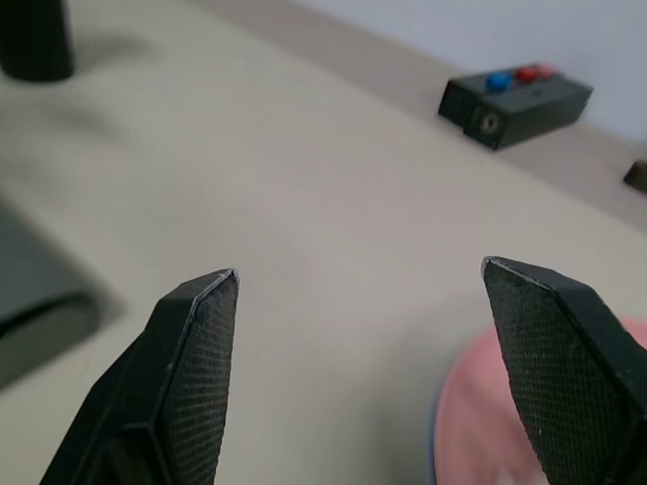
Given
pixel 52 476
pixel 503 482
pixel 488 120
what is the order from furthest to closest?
pixel 488 120 → pixel 503 482 → pixel 52 476

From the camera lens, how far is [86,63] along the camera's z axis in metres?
0.451

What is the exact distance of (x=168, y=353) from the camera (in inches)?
2.55

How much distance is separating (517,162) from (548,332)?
39.8 cm

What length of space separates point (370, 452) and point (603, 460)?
139 millimetres

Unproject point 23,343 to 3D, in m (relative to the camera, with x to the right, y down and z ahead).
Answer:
(-0.119, 0.040, 0.179)

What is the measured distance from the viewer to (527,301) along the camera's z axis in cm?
8.4

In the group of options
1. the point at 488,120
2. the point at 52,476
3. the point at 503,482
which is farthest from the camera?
the point at 488,120

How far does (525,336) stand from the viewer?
0.272 ft

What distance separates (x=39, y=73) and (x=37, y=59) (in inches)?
0.49

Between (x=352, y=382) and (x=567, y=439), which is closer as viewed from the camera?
(x=567, y=439)

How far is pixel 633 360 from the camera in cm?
6.3

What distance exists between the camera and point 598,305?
7.3 centimetres

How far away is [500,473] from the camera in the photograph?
16.8 centimetres

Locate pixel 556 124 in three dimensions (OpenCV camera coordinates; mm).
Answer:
(253, -128, 510)

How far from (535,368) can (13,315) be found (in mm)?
181

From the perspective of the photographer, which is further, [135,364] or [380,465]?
[380,465]

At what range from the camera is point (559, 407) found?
7.2 cm

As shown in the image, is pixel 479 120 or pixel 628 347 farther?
pixel 479 120

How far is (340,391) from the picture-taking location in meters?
0.208

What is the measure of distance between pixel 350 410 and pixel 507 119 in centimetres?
33.3

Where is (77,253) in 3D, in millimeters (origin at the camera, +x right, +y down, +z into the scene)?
(-132, 6, 244)
